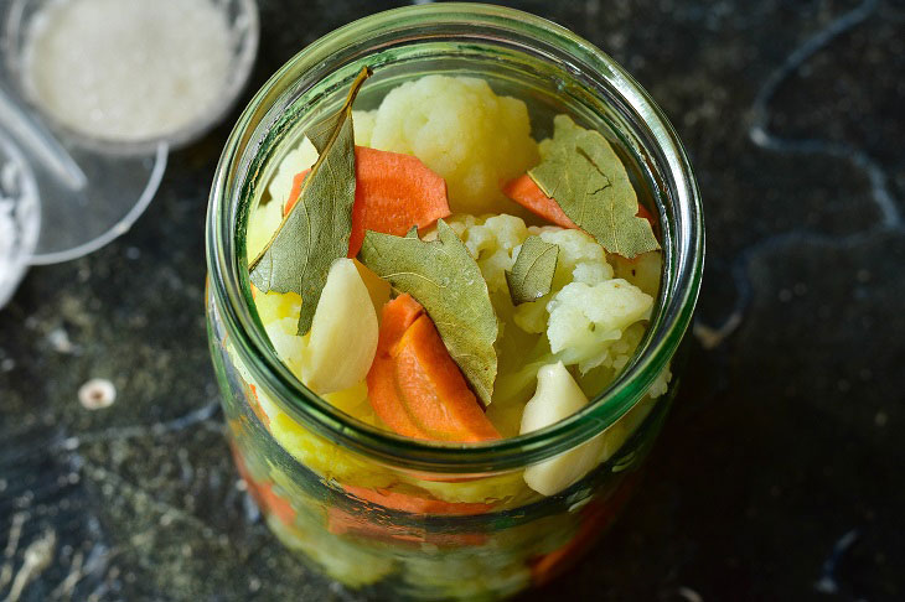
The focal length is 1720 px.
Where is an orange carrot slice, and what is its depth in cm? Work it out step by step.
Pixel: (388, 195)
Edges: (289, 196), (445, 193)
Span in the image = √((445 - 289)² + (196 - 193)²) = 156 px
Actual span ≈ 3.1 cm
Distance from the camera = focal length · actual span / span in the image = 1720 · 3.1 / 156 = 34.2 cm
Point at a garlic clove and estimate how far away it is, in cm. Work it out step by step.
Pixel: (341, 332)
Edges: (331, 392), (351, 260)
Span in the image = √((351 - 331)² + (392 - 260)²) = 134 px
Actual span ≈ 2.5 cm
Distance from the camera = focal length · actual span / span in the image = 1720 · 2.5 / 134 = 32.1 cm
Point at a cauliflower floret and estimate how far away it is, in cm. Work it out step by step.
Pixel: (459, 136)
Edges: (386, 97), (523, 171)
Span in the image = √((523 - 386)² + (171 - 97)²) = 156 px
Actual span ≈ 3.2 cm
Distance from the camera = focal length · actual span / span in the image = 1720 · 3.2 / 156 = 35.3 cm
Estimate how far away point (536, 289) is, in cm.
33.1
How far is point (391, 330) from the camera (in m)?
0.34
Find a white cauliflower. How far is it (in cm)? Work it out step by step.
Pixel: (569, 304)
Edges: (453, 217), (634, 351)
Span in the image = √((634 - 453)² + (351 - 217)²) = 225 px
Actual span ≈ 4.4 cm
Distance from the camera = focal length · actual span / span in the image = 1720 · 4.4 / 225 = 33.6 cm
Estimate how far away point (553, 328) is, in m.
0.33
